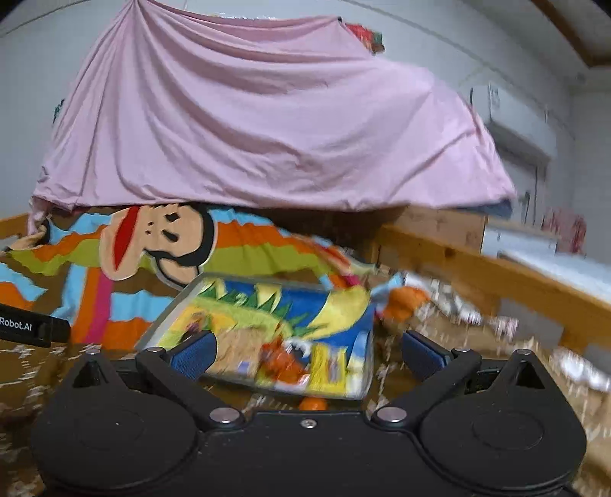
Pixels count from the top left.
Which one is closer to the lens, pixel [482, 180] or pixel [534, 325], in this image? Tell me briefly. Of pixel [482, 180] and pixel [534, 325], nearest the camera position is pixel [534, 325].
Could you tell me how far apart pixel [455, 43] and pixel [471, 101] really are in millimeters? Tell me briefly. The real-world distance between pixel [455, 43] and pixel [471, 101] is approximately 388 mm.
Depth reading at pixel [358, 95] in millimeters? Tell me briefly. The depth of pixel [358, 95] is 683 mm.
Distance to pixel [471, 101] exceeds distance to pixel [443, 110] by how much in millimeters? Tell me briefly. Relative to the camera, pixel [471, 101] is deeper than pixel [443, 110] by 495 mm.
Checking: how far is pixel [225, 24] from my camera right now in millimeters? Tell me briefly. The z-distance from the camera to pixel [225, 24] is 727 mm.
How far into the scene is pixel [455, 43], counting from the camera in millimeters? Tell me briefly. The range from the camera to pixel [455, 43] is 1106 mm.
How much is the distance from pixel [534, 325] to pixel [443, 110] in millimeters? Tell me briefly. The real-world distance between pixel [534, 325] and pixel [443, 110] is approximately 683 mm.
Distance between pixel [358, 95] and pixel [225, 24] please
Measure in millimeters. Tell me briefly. The direct distance between pixel [358, 95] and pixel [225, 24] works out to 597 mm.
